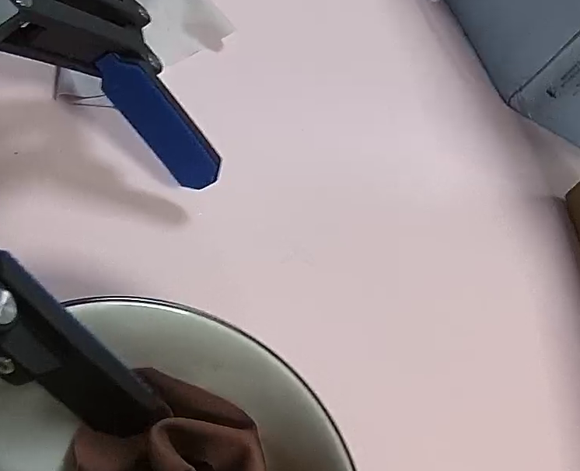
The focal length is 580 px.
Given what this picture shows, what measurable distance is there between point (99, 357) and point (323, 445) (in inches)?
2.41

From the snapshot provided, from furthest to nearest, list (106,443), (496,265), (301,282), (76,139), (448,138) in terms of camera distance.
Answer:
(448,138), (496,265), (301,282), (76,139), (106,443)

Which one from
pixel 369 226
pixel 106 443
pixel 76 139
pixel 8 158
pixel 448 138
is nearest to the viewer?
pixel 106 443

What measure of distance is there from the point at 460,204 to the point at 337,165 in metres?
0.091

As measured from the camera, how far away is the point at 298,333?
9.35 inches

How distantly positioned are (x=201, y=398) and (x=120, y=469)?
0.027 m

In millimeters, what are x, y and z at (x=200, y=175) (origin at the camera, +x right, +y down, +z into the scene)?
(-32, -22, 209)

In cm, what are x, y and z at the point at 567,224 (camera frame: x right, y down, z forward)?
(21.5, -1.6, 41.4)

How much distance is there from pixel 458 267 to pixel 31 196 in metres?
0.221

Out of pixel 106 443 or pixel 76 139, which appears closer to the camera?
pixel 106 443

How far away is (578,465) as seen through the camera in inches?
11.58

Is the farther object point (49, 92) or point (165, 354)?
point (49, 92)

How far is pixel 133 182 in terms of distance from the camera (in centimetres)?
23.4

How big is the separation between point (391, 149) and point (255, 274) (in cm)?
13.8

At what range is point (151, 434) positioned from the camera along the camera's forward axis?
12.5cm

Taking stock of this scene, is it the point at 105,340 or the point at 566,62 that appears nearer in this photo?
the point at 105,340

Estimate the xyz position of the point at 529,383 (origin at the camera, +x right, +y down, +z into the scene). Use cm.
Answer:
(13.7, 7.6, 30.1)

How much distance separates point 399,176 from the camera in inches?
12.88

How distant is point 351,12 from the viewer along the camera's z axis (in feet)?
1.335

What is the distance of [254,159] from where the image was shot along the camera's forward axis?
27.5 centimetres

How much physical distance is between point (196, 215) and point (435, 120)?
0.209 m

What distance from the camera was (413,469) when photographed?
233 mm

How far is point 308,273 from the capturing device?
256mm
